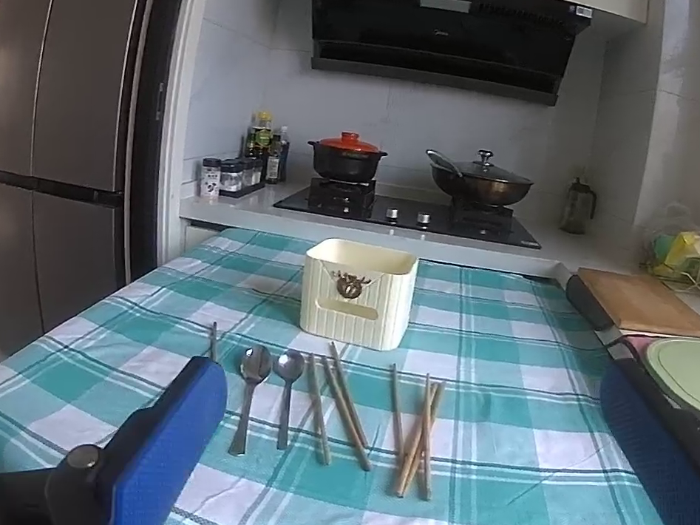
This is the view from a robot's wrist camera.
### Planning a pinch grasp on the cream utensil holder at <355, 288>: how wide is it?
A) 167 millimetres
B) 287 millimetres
A)

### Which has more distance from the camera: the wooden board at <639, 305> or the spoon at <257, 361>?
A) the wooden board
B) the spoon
A)

